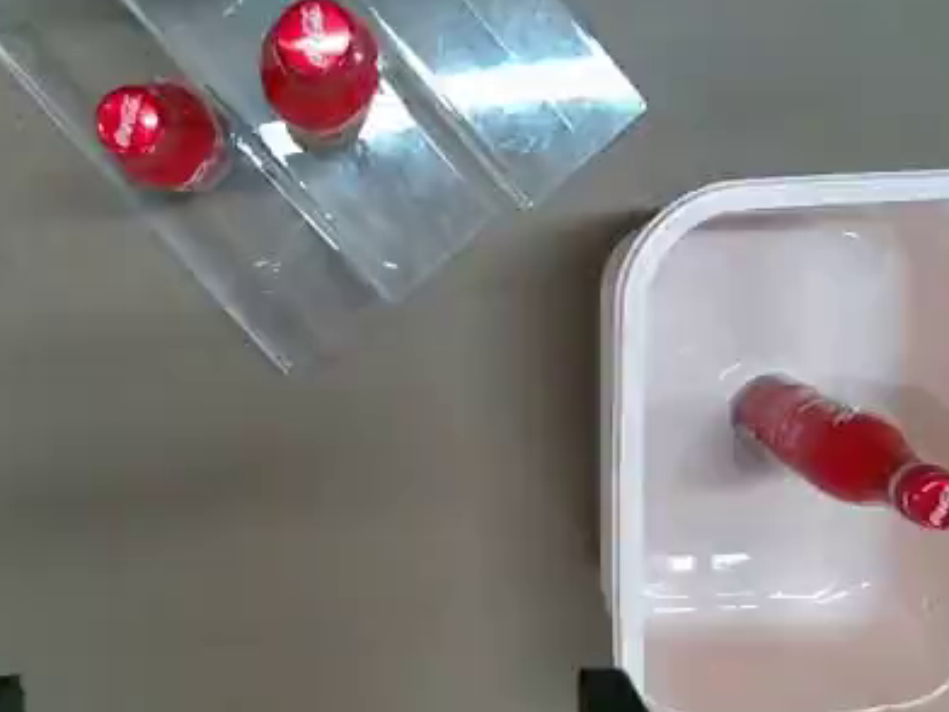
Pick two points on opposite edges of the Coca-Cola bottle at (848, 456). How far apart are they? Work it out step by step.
True span ≈ 5.0 cm
Endpoints: (830, 494), (870, 414)
Span in the image = √((870 - 830)² + (494 - 414)²) = 89 px
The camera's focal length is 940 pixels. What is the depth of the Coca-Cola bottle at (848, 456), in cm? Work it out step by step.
Distance from the camera = focal length × true span / span in the image = 940 × 5.0 / 89 = 52.8 cm
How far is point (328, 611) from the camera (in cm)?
64.2
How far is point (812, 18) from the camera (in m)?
0.58
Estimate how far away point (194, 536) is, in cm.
63.2
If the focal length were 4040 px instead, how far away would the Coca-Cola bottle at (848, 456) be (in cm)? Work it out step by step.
Distance from the camera = focal length × true span / span in the image = 4040 × 5.0 / 89 = 227.0 cm
